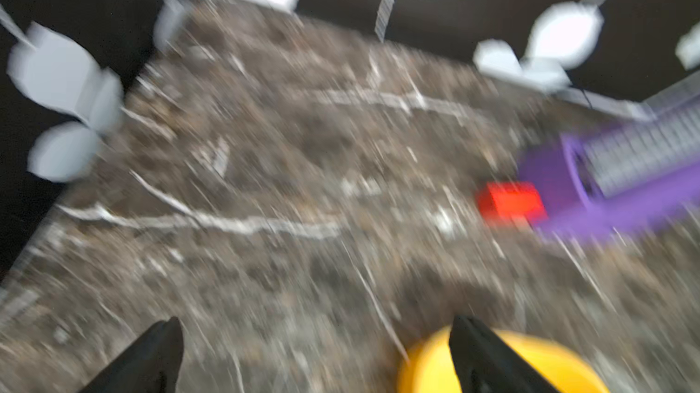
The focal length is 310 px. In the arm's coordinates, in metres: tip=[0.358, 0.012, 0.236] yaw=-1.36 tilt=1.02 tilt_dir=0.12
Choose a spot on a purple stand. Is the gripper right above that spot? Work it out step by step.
Purple stand: pixel (584, 215)
Going straight down, the gripper lands at: (279, 348)
Error right in the image: about 0.302 m
Error up in the image: about 0.106 m
Image right, in the arm's axes = (cos(yaw), sin(yaw)) = (cos(-1.36), sin(-1.36)) = (0.209, -0.978)
Image up, in the arm's axes = (-sin(yaw), cos(yaw)) = (0.978, 0.209)
Move = error right * image right + error up * image up = 0.302 * (0.209, -0.978) + 0.106 * (0.978, 0.209) = (0.167, -0.273) m
Goal = tip + move = (0.358, 0.012) + (0.167, -0.273) = (0.525, -0.261) m
Length of the move = sqrt(0.167^2 + (-0.273)^2) = 0.320 m
Lined up (within 0.02 m)? 0.320 >= 0.02, so no
